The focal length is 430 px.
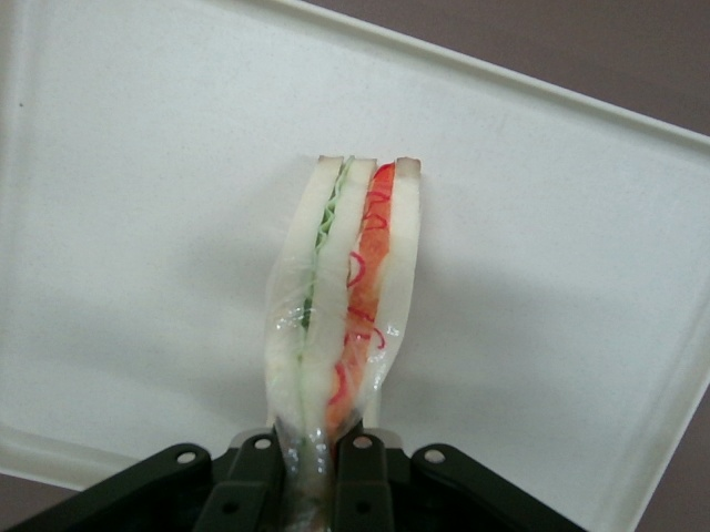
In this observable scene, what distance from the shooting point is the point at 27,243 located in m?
0.214

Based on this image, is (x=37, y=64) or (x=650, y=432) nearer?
(x=37, y=64)

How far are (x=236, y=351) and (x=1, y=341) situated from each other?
0.404ft

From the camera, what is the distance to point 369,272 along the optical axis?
156mm

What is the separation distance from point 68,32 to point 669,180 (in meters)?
0.291

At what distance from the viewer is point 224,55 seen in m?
0.197

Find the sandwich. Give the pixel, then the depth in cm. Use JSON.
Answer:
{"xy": [346, 316], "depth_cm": 14.5}

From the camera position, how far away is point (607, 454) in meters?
0.241

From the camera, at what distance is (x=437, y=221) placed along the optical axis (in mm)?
213

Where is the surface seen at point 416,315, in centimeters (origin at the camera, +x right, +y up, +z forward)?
(3.0, -2.3, 22.3)

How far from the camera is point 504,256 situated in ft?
0.710

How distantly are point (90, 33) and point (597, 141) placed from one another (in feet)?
0.790

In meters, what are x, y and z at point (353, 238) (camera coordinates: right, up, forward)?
(-0.002, 0.013, 0.166)

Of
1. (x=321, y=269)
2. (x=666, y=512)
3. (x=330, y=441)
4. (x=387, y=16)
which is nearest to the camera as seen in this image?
(x=330, y=441)

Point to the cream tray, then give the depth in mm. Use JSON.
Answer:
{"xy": [134, 245], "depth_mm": 215}

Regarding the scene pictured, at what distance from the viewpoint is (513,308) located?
222mm

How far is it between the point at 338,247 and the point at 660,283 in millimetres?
173

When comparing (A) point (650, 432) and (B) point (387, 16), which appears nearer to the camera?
(B) point (387, 16)

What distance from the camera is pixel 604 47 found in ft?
0.646
